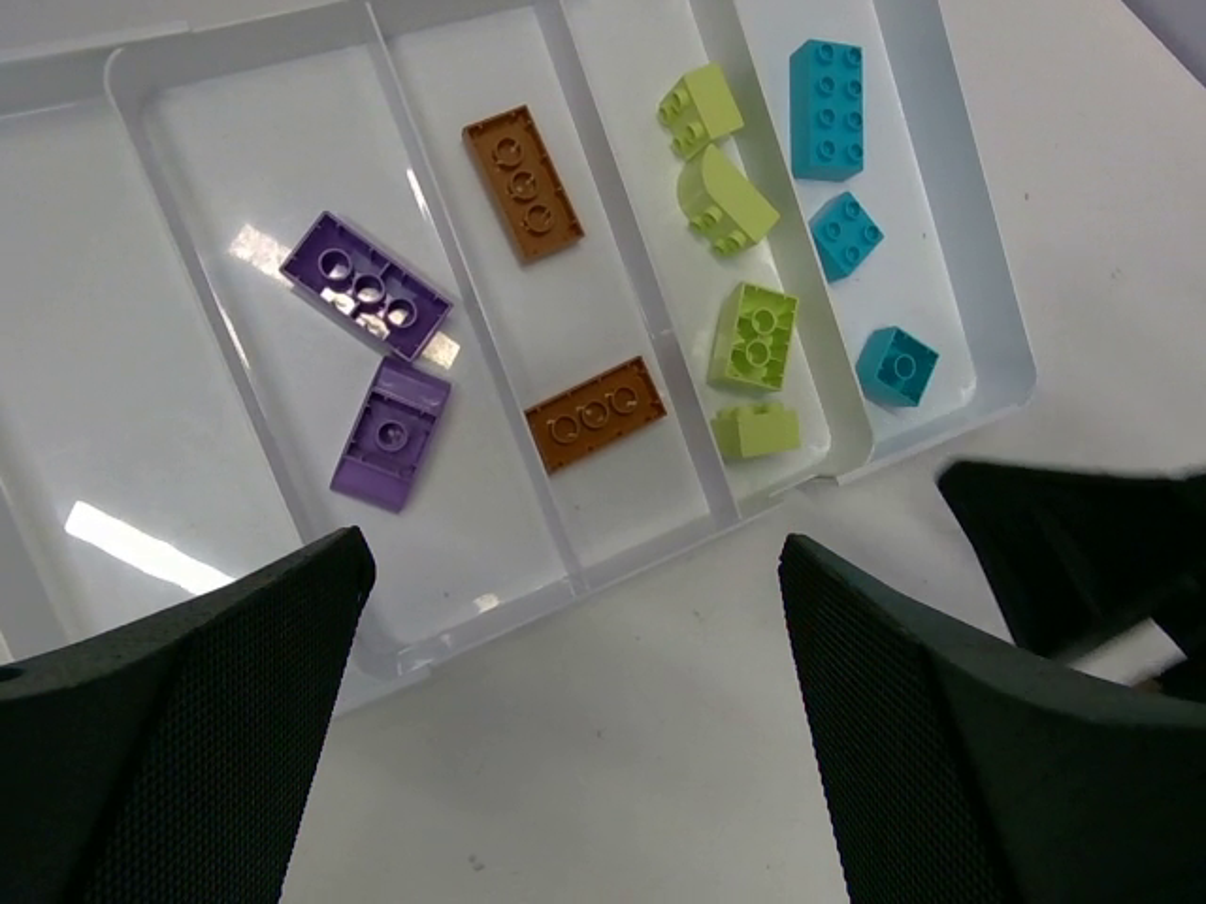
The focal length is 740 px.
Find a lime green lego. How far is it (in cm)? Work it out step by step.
Pixel: (698, 112)
Edges: (666, 125), (731, 96)
Apparent size = √((731 − 666)² + (125 − 96)²) = 71 px
Physical size ≈ 3.4 cm
Depth = focal length × physical size / apparent size = 740 × 3.4 / 71 = 35.4 cm
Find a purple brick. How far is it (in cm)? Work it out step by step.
Pixel: (345, 272)
Edges: (302, 240), (434, 333)
Apparent size = √((434 − 302)² + (333 − 240)²) = 161 px
Physical size ≈ 6.4 cm
Depth = focal length × physical size / apparent size = 740 × 6.4 / 161 = 29.4 cm
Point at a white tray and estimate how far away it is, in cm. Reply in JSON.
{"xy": [195, 422], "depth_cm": 31.0}
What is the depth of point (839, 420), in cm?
38.3
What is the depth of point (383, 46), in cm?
30.1
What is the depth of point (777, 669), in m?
0.39
